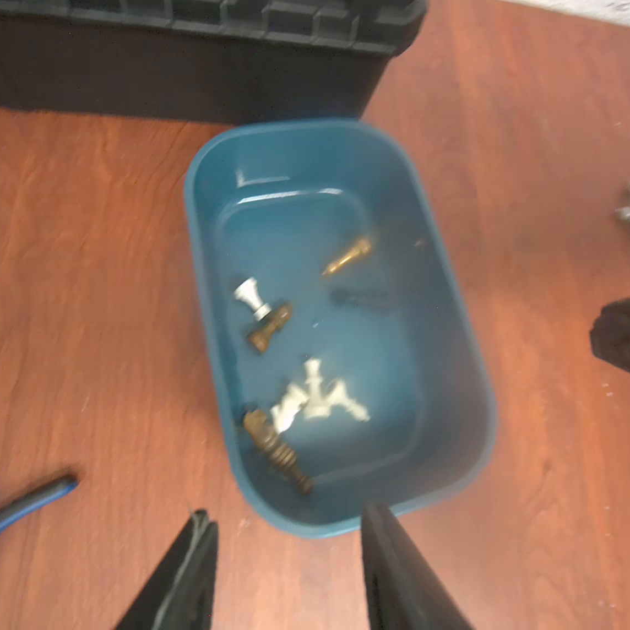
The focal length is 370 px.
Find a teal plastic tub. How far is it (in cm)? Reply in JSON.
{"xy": [292, 188], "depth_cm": 31.5}
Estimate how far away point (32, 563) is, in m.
0.223
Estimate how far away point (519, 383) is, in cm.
30.7
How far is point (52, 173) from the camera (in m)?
0.296
